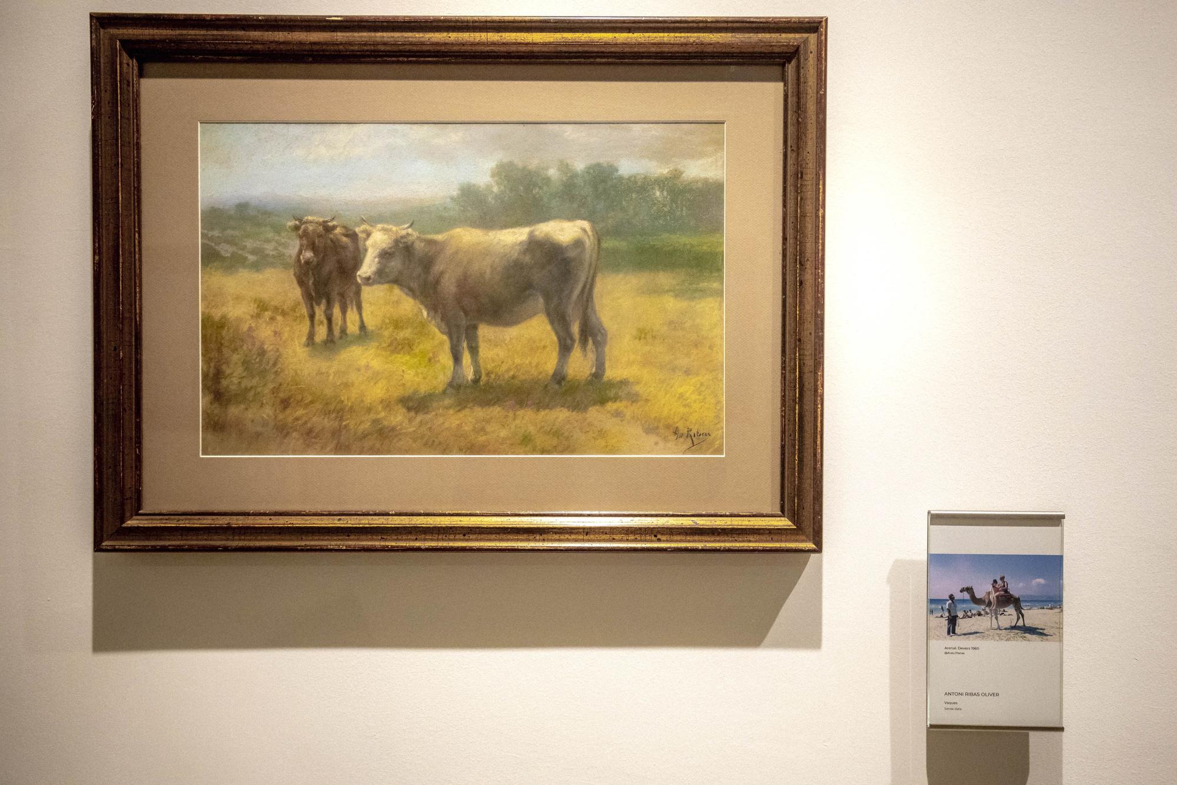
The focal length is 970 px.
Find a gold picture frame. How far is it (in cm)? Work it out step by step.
Pixel: (449, 44)
Endpoints: (96, 262), (820, 268)
Size in the image = √((820 − 96)² + (268 − 262)²) = 724 px
True size ≈ 80.1 cm
Depth = focal length × true size / size in the image = 970 × 80.1 / 724 = 107.3 cm
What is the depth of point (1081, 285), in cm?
109.9
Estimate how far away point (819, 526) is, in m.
1.075
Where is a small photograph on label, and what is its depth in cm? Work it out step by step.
Pixel: (994, 596)
Endpoints: (927, 594), (1061, 599)
Size in the image = √((1061 − 927)² + (599 − 594)²) = 134 px
True size ≈ 14.8 cm
Depth = focal length × true size / size in the image = 970 × 14.8 / 134 = 107.1 cm
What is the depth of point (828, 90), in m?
1.094
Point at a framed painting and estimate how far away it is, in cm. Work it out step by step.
Pixel: (455, 280)
Endpoints: (96, 280), (820, 285)
Size in the image = √((820 − 96)² + (285 − 280)²) = 724 px
True size ≈ 81.0 cm
Depth = focal length × true size / size in the image = 970 × 81.0 / 724 = 108.5 cm
